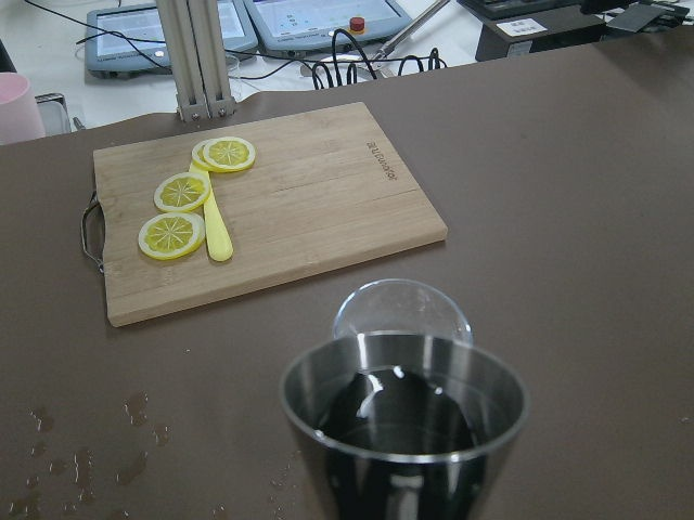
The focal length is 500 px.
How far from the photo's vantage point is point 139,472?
0.368 m

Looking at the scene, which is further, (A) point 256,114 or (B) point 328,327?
(A) point 256,114

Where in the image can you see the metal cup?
(403, 433)

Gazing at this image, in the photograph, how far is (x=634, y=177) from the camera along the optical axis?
600 mm

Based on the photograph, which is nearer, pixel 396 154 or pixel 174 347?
pixel 174 347

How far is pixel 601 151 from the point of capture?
62.9 centimetres

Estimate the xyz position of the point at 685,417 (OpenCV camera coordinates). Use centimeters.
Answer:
(27.6, 12.6, 40.9)

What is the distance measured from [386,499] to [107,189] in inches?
17.66

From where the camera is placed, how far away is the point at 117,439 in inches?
15.08

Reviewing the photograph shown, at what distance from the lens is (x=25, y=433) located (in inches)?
15.07

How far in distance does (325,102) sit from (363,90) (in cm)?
6.0

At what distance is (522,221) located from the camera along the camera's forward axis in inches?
21.49

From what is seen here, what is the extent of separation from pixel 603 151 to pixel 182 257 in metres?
0.517

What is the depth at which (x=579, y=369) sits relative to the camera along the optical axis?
43.3 centimetres

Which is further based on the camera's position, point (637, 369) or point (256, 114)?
point (256, 114)

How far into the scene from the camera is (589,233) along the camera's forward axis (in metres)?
0.537

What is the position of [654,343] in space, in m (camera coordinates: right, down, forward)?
(0.276, 0.073, 0.453)

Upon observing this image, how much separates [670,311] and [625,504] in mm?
200
